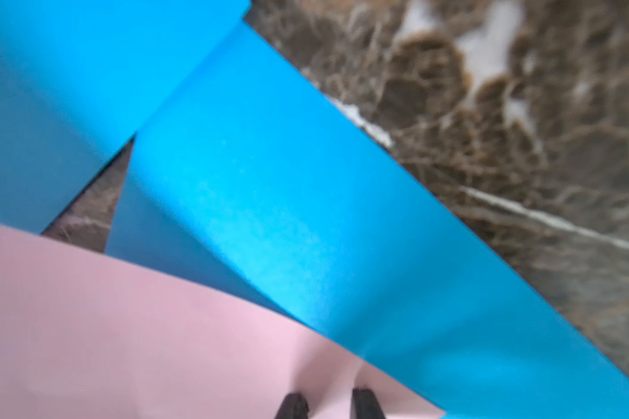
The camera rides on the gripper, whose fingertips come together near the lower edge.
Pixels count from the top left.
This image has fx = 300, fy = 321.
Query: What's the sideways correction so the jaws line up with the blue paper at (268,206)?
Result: left 1.4 cm
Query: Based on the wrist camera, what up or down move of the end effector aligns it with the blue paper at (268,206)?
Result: up 6.2 cm
